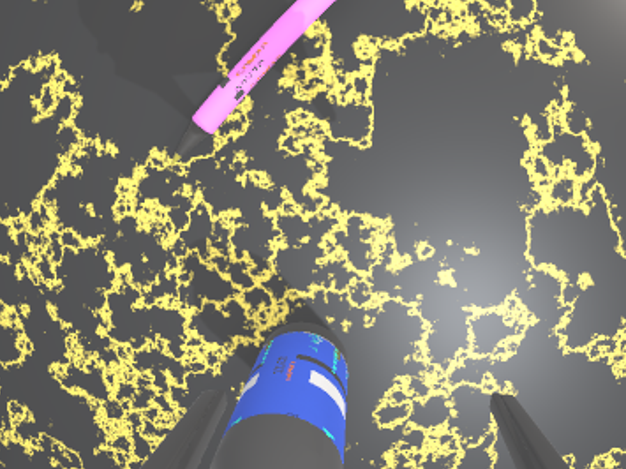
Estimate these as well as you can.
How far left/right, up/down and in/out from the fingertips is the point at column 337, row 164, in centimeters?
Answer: Looks like 1 centimetre left, 4 centimetres up and 17 centimetres forward.
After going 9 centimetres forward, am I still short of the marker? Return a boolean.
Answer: True
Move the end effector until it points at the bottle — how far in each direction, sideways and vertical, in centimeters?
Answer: Translate 3 centimetres left and 5 centimetres down.
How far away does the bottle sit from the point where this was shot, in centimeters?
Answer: Roughly 17 centimetres from the viewpoint.
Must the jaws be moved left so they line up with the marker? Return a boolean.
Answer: True
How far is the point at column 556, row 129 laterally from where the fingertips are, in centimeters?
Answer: Close to 11 centimetres right.
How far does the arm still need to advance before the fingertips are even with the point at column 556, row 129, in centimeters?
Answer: Roughly 17 centimetres ahead of the tips.
